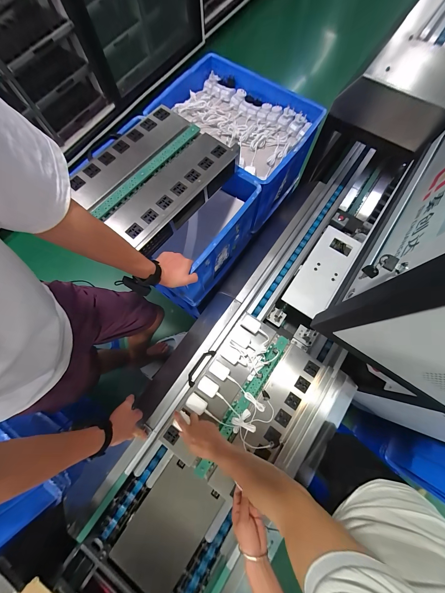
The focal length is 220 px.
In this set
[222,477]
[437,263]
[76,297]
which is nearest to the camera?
[437,263]

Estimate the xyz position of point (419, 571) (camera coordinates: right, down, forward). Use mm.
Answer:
(302, 422, 335)

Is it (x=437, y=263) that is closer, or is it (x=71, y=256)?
(x=437, y=263)

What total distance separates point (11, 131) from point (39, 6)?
6.885 ft

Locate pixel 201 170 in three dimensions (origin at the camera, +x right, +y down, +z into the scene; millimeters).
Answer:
(-62, -373, 648)

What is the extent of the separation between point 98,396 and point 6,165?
131.3cm

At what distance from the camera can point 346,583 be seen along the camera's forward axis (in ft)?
0.778

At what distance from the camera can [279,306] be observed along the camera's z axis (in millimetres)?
859

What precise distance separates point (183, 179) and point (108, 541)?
110.9 centimetres

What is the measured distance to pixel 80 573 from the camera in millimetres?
630

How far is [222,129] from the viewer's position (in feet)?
2.619

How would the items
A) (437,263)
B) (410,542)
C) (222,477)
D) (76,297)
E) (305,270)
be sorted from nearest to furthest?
(437,263) → (410,542) → (76,297) → (222,477) → (305,270)

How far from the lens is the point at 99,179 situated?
653mm

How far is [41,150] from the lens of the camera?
0.931 feet

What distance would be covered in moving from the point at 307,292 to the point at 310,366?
28.4cm

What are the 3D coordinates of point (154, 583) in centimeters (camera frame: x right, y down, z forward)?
(-23.0, 97.7, 74.4)

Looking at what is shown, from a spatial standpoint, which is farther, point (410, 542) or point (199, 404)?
point (199, 404)

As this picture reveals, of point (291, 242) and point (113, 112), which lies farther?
point (113, 112)

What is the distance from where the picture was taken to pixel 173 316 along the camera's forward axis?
144.4 centimetres

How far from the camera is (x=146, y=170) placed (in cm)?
64.9

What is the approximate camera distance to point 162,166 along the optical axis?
67.0 centimetres

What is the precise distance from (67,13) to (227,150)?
1553 mm

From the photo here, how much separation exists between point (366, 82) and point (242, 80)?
1.420 feet
